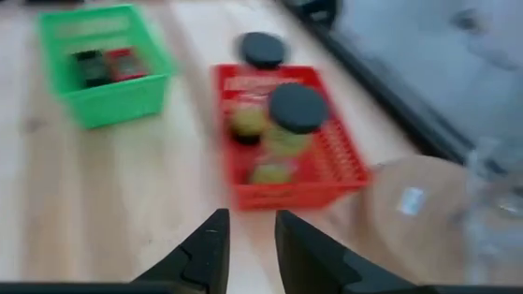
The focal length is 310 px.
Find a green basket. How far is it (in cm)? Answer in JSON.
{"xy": [104, 28], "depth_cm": 37.2}
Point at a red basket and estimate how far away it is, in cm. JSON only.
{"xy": [332, 173], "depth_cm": 27.9}
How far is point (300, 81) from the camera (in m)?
0.324
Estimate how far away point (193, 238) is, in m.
0.080
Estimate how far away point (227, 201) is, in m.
0.277
